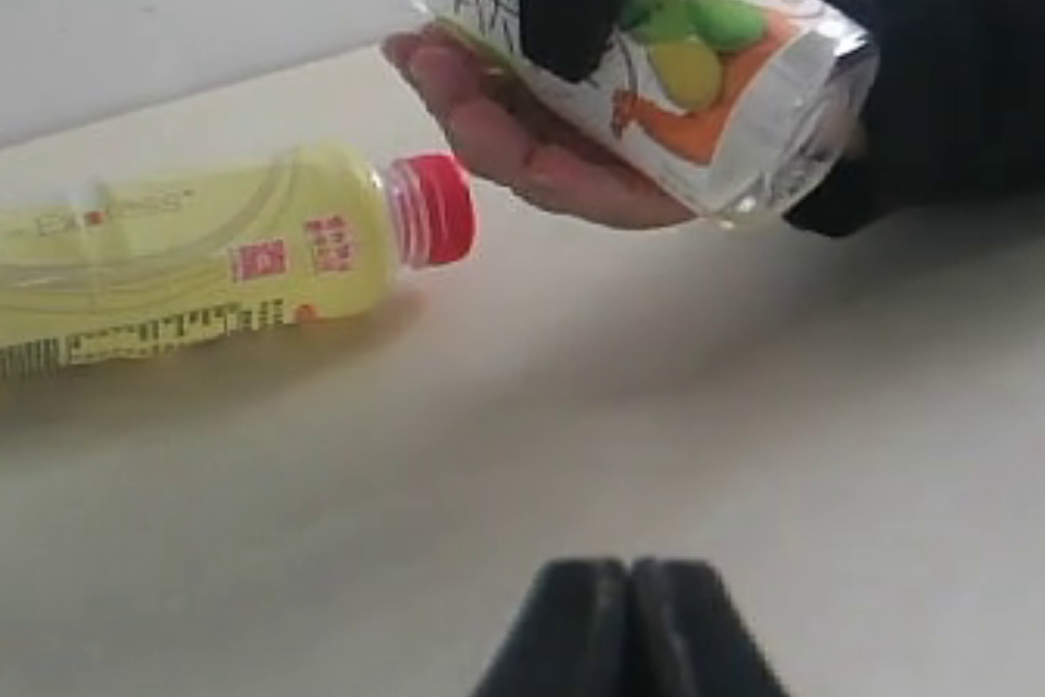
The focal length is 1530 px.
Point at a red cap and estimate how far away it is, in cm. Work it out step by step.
Position in the image: (433, 206)
Edges: (429, 155), (456, 261)
Apparent span = √((456 - 429)² + (261 - 155)²) = 109 px
Physical span ≈ 3.9 cm
Distance from the camera = focal length · physical span / apparent span = 1530 · 3.9 / 109 = 54.7 cm
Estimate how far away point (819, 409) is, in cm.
51.5
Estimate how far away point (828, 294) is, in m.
0.58
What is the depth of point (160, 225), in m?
0.49
